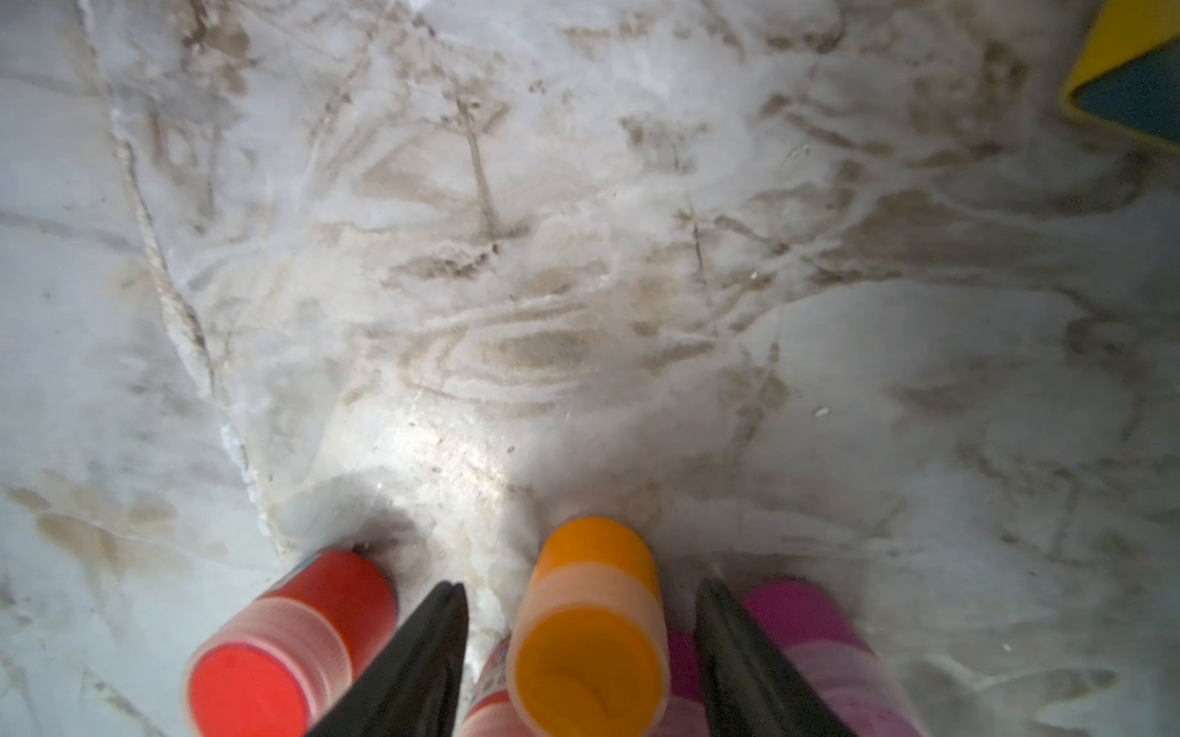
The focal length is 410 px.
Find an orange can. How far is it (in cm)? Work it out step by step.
Pixel: (587, 651)
Endpoints: (514, 627), (665, 627)
Size in pixels = 665 - 514 = 151 px
Physical size: about 3.1 cm
Depth = focal length * physical size / size in pixels = 410 * 3.1 / 151 = 8.4 cm
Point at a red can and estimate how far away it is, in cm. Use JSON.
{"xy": [284, 658], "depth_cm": 9.2}
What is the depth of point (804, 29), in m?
0.096
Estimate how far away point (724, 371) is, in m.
0.107
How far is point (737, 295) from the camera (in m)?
0.104
